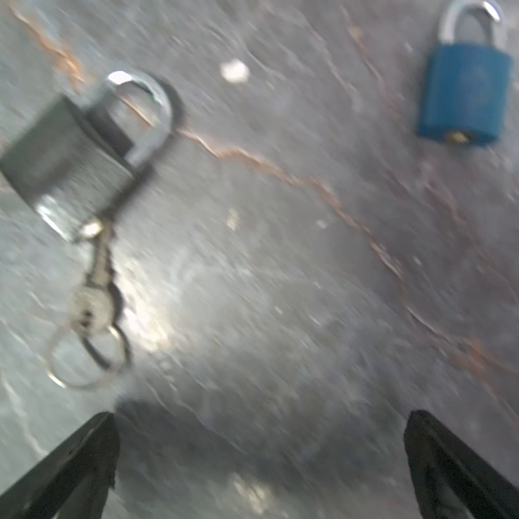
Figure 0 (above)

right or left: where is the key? left
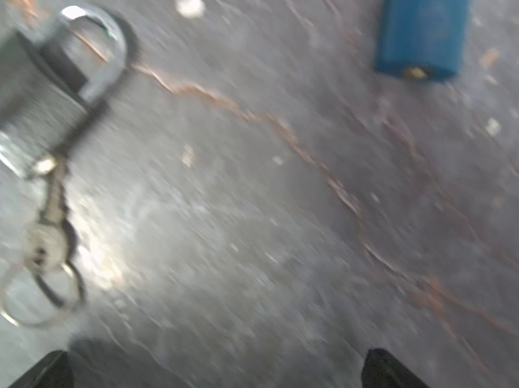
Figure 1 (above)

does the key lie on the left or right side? left
